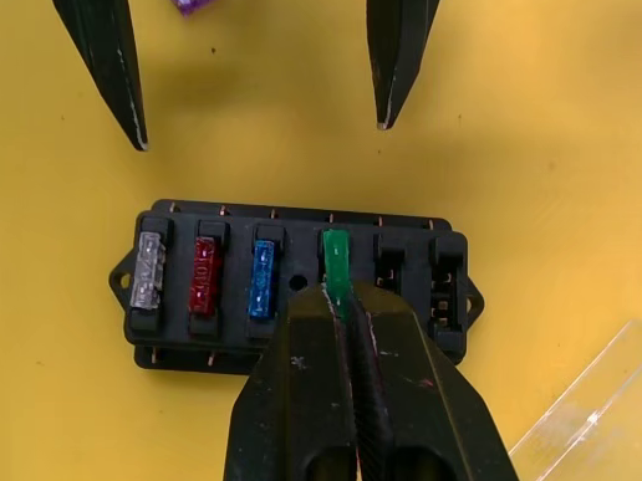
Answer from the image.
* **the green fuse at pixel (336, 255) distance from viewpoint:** 10.0 centimetres.
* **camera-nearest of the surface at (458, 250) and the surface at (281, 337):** The surface at (281, 337).
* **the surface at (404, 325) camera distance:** 7.4 centimetres.
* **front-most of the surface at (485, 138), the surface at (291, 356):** The surface at (291, 356).
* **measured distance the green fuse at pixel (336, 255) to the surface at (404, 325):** 2.9 centimetres.
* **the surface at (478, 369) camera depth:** 14.7 centimetres.
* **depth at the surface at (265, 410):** 6.2 centimetres.
